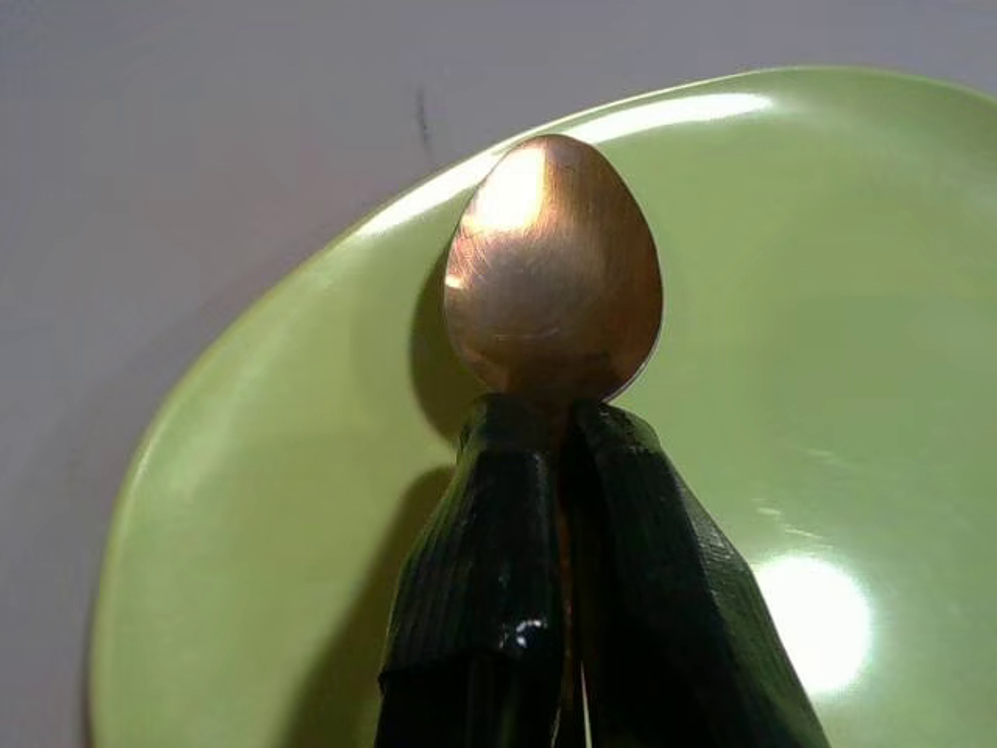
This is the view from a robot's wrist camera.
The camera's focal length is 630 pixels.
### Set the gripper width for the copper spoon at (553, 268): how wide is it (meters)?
0.044m.

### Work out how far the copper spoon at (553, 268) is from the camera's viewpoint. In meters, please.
0.117m.

